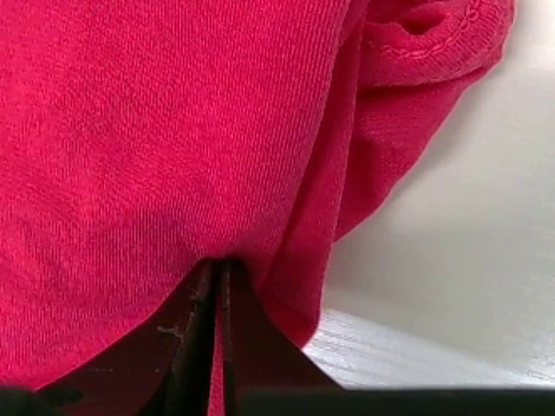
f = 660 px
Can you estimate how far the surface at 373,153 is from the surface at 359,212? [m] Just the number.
0.013
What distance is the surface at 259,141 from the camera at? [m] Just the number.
0.124
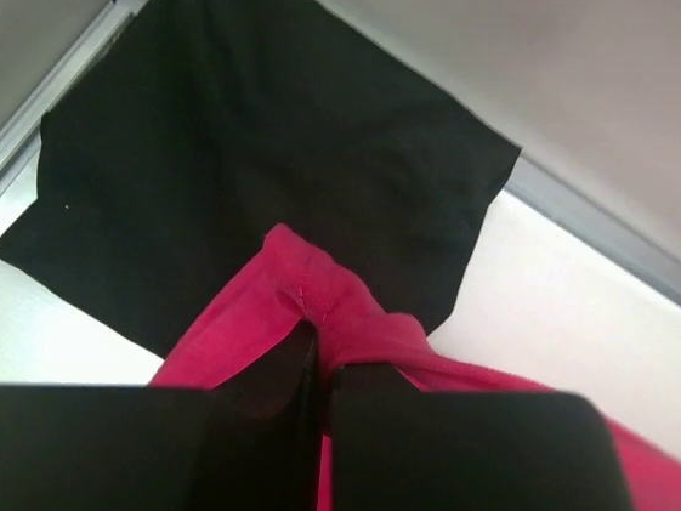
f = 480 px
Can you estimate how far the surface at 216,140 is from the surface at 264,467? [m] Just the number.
0.212
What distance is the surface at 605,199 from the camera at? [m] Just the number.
0.327
